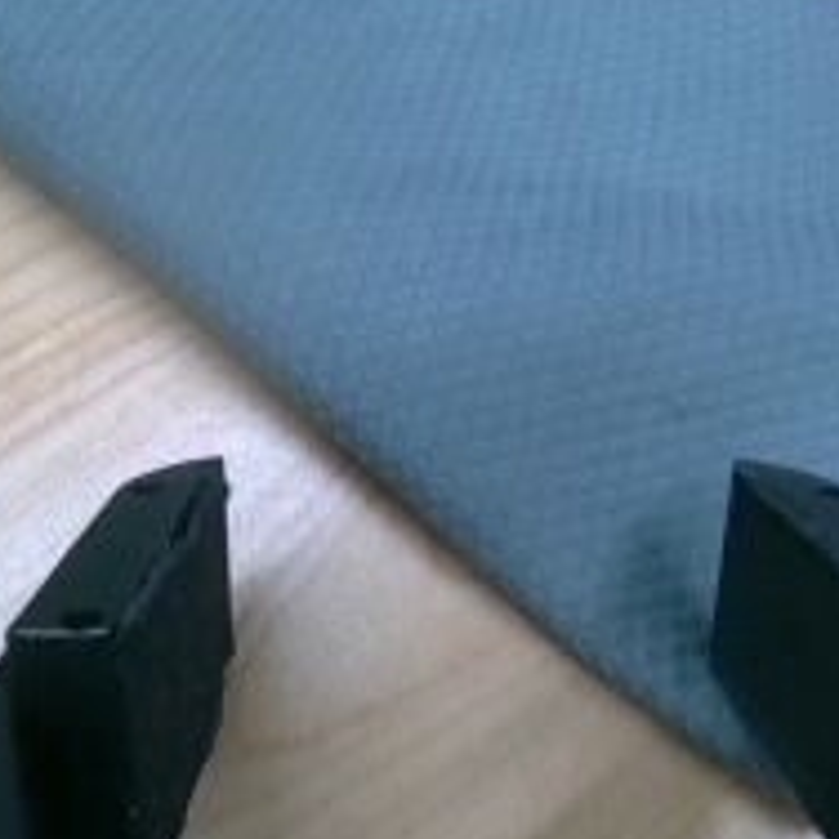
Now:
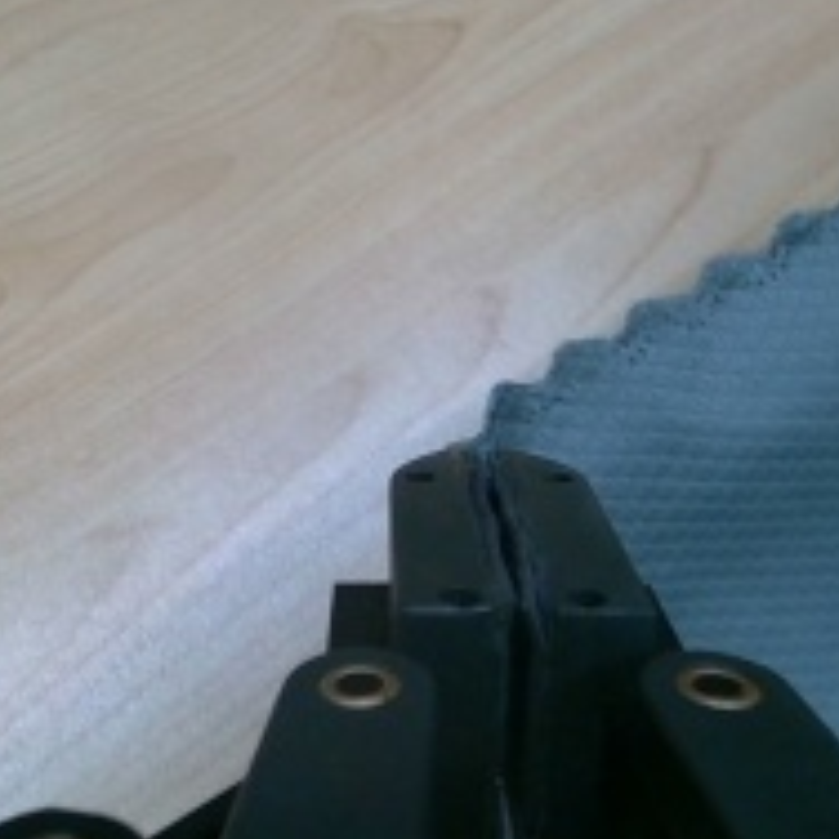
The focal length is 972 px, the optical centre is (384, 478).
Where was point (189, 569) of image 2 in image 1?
out of view
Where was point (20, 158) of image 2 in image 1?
out of view
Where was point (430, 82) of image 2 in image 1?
out of view
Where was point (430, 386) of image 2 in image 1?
out of view
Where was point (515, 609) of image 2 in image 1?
on the gripper
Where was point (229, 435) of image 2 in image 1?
out of view
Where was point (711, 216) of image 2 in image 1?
out of view
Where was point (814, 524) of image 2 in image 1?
out of view
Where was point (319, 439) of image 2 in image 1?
out of view
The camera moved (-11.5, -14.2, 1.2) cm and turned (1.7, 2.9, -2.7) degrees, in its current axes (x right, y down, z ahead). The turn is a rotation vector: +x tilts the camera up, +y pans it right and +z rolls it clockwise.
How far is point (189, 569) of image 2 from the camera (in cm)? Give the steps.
Match in image 1: out of view, so can't triangulate
Estimated depth ~ 15.9 cm
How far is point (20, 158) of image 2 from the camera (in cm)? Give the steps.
Match in image 1: out of view, so can't triangulate
Estimated depth ~ 19.5 cm
